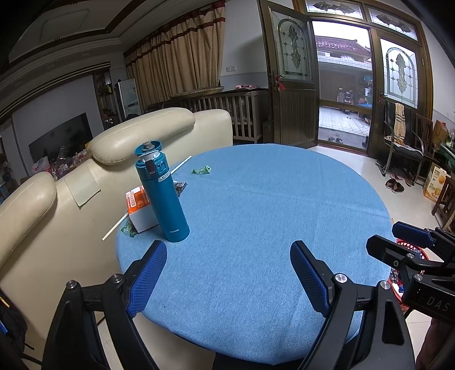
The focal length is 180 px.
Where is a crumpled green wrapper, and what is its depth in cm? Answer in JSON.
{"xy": [201, 170], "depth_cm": 69.1}
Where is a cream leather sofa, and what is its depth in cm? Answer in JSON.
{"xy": [85, 171], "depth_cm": 47.7}
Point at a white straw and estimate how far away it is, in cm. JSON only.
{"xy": [180, 164], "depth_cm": 77.6}
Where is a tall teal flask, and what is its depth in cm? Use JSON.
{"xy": [162, 196], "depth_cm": 33.3}
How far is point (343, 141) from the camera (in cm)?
244.9
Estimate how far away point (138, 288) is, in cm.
7.3
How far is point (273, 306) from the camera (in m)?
0.254
